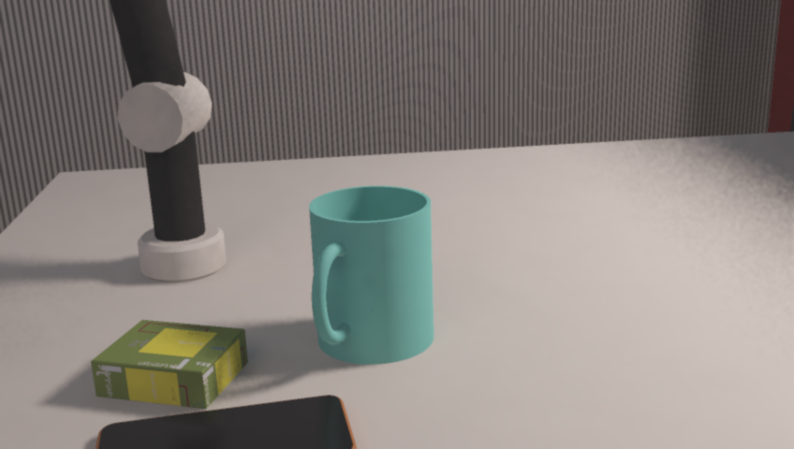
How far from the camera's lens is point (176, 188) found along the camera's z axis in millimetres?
821

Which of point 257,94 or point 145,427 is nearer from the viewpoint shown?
point 145,427

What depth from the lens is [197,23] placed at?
8.593 feet

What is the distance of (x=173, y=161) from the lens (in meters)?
0.813

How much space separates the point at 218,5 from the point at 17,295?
1.937 meters

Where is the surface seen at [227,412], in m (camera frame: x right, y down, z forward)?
(-0.111, 0.123, 0.596)

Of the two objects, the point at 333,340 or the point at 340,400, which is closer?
the point at 340,400

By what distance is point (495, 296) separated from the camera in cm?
78.0

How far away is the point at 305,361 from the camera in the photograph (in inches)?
26.73

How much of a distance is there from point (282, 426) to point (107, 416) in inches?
4.98

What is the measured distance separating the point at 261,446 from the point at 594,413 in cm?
21.5

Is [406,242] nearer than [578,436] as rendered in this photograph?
No

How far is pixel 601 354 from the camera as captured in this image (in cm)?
67.4

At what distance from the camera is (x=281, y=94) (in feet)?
9.018

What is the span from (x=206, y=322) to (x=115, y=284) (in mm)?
134

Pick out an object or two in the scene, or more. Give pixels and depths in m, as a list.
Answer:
- box (170, 363): 0.621 m

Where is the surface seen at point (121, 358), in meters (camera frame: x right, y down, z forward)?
(-0.190, 0.093, 0.630)

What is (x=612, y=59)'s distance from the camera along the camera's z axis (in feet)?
9.903
